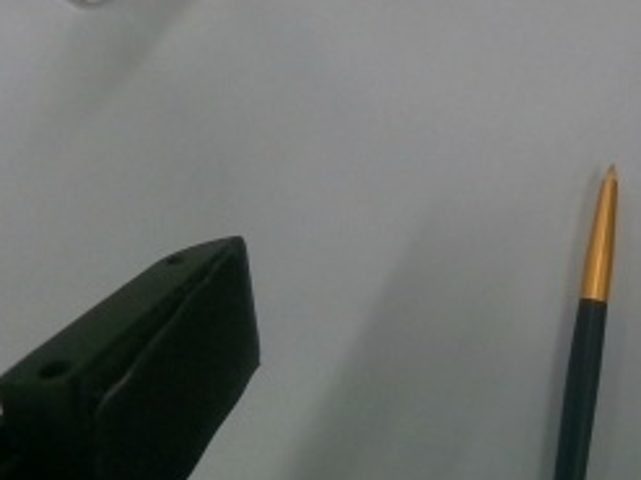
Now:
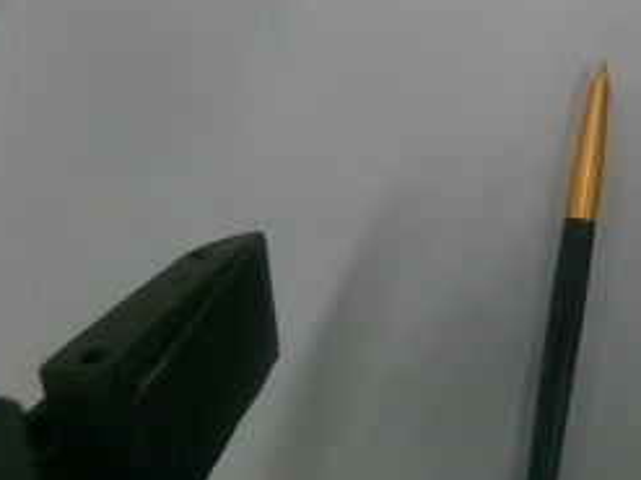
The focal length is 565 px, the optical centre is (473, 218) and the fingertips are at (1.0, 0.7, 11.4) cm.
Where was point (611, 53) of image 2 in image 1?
[619, 156]
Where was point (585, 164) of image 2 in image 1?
[597, 252]
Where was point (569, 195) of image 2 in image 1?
[583, 279]
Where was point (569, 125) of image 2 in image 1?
[583, 214]
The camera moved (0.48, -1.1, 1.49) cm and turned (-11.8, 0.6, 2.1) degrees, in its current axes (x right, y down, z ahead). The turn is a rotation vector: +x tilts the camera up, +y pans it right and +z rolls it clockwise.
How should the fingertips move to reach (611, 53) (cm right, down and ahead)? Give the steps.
Match in image 1: (619, 156)
Lens distortion: small
With the camera's turn undone = (619, 156) rotated by (11.8, -0.6, -2.1) degrees = (615, 29)
Parallax in y = 29 − 53 = -24 px
Pixels from centre = 29 − 218 = -189 px
Depth = (focal length × move down − pixels from centre × move ahead) ÷ parallax = (565 × (-1.1) − (-189) × 1.49) ÷ (-24) = (-621.5 − (-281.61)) ÷ (-24) = -339.89 ÷ (-24) = 14.2 cm
Right of the camera = (x − centre x) × depth ÷ focal length = (611 − 473) × 14.2 ÷ 565 = 3.5 cm
Down from the camera = (y − centre y) × depth ÷ focal length = (53 − 218) × 14.2 ÷ 565 = -4.1 cm
Offset = (right, down, depth) − fingertips = (3.5, -4.1, 14.2) − (1.0, 0.7, 11.4) = (2.5, -4.8, 2.8) cm
Between the fingers? no
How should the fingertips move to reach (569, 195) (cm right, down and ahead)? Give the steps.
Match in image 1: (583, 279)
Lens distortion: small
With the camera's turn undone = (583, 279) rotated by (11.8, -0.6, -2.1) degrees = (577, 158)
Parallax in y = 158 − 195 = -37 px
Pixels from centre = 158 − 218 = -60 px
Depth = (focal length × move down − pixels from centre × move ahead) ÷ parallax = (565 × (-1.1) − (-60) × 1.49) ÷ (-37) = (-621.5 − (-89.4)) ÷ (-37) = -532.1 ÷ (-37) = 14.4 cm
Right of the camera = (x − centre x) × depth ÷ focal length = (569 − 473) × 14.4 ÷ 565 = 2.4 cm
Down from the camera = (y − centre y) × depth ÷ focal length = (195 − 218) × 14.4 ÷ 565 = -0.6 cm
Offset = (right, down, depth) − fingertips = (2.4, -0.6, 14.4) − (1.0, 0.7, 11.4) = (1.4, -1.3, 3.0) cm
Between the fingers? no
